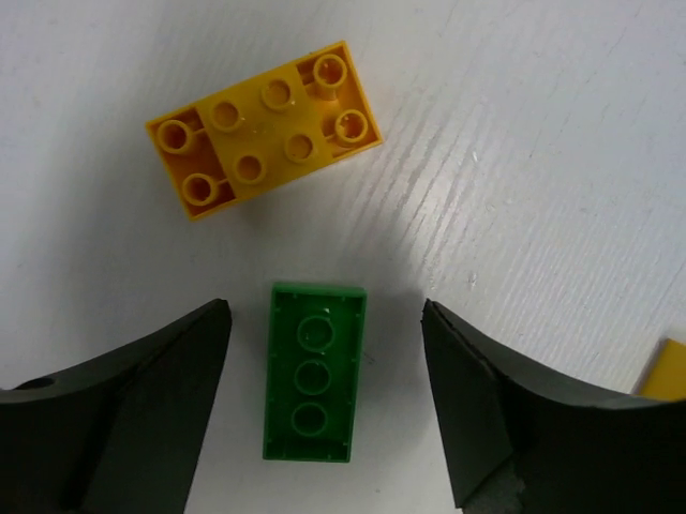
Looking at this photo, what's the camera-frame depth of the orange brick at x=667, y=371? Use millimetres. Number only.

159

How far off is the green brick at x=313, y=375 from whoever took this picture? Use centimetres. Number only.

14.7

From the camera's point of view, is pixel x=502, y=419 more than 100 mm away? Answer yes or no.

No

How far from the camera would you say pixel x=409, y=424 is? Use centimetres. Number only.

16.4

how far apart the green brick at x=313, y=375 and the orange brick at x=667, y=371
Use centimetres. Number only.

13.5

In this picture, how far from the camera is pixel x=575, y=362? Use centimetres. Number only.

16.3

